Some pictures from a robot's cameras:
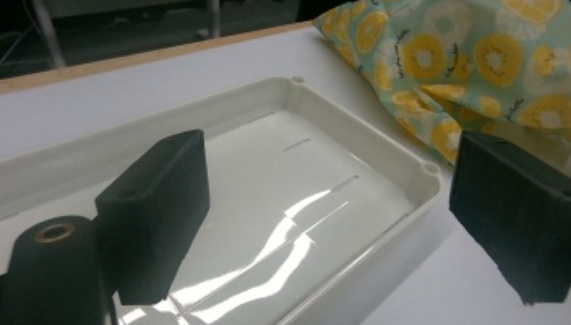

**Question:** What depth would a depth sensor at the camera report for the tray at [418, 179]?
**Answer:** ~0.290 metres

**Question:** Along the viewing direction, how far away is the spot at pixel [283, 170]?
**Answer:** ~0.313 metres

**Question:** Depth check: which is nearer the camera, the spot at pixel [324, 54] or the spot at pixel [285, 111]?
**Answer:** The spot at pixel [285, 111]

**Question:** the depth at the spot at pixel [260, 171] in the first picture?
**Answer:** ~0.309 metres

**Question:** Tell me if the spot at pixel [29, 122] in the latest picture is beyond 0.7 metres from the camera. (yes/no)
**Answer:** No

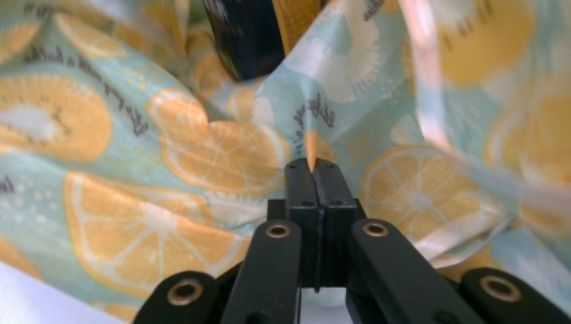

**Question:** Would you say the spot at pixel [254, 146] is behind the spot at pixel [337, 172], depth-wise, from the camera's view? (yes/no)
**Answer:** Yes

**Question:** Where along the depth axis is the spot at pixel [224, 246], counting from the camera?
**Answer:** ~0.113 metres

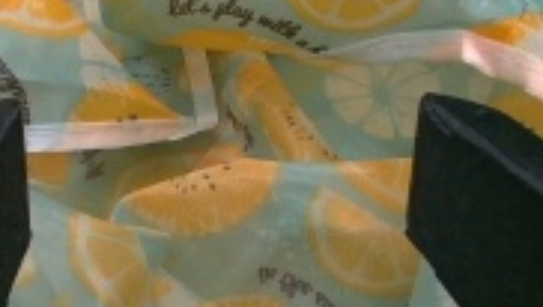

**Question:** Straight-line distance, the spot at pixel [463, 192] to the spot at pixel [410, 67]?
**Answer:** ~0.093 metres

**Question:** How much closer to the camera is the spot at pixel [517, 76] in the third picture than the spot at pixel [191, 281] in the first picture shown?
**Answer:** 0.072 metres

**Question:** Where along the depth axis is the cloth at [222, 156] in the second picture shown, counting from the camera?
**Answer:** ~0.116 metres

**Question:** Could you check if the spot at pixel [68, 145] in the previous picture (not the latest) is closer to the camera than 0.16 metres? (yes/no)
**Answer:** Yes

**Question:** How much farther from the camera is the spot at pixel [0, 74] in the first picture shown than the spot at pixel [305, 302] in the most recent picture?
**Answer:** 1.375 metres

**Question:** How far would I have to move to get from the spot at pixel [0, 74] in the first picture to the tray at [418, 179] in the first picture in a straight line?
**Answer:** ~1.846 metres

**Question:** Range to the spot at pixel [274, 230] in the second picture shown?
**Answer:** ~0.069 metres

